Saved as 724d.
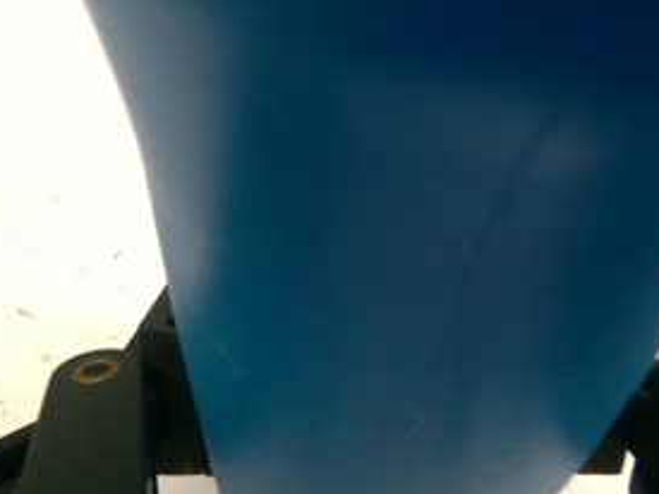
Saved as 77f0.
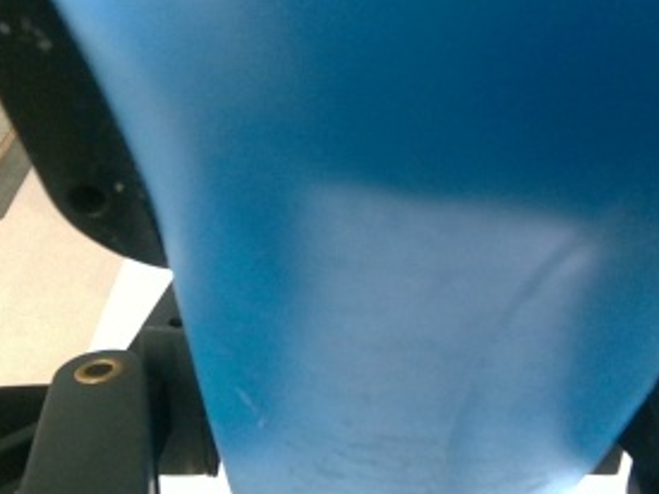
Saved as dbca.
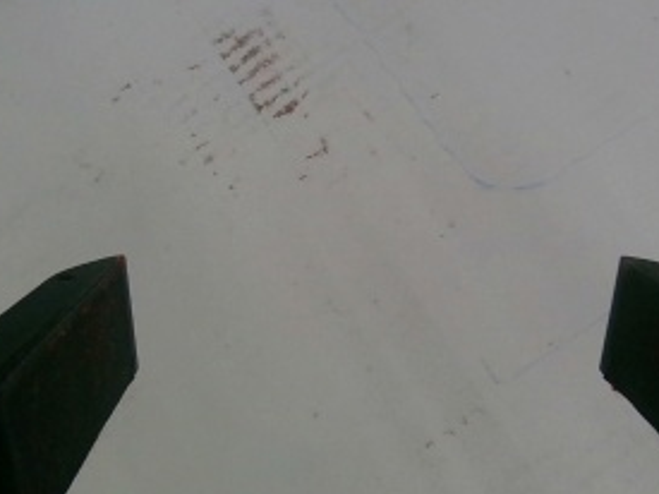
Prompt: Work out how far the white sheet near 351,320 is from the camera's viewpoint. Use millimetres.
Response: 272 mm

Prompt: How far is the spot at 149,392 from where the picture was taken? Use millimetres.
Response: 274 mm

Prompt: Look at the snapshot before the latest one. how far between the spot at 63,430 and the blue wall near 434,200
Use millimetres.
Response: 51 mm

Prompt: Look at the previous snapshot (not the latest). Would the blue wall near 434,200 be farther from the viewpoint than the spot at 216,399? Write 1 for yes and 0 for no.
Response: 0

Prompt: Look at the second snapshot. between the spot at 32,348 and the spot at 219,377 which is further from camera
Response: the spot at 32,348

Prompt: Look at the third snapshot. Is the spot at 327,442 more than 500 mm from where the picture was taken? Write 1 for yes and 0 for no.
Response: 0

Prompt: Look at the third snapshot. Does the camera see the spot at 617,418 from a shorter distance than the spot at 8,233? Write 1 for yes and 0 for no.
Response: 1

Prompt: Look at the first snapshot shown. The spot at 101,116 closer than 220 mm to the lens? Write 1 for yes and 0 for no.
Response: 0

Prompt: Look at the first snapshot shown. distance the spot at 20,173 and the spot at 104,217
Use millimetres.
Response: 54 mm

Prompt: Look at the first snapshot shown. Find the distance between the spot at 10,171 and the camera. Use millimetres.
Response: 240 mm

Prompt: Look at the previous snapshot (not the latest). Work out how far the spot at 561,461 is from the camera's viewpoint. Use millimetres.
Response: 74 mm

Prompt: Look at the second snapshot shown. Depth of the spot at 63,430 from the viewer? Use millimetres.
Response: 61 mm

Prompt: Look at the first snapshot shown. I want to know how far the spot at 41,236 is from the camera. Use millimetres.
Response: 213 mm

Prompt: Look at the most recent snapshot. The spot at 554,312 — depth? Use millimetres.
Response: 263 mm

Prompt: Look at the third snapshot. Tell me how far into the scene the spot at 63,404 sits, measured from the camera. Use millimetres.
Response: 71 mm

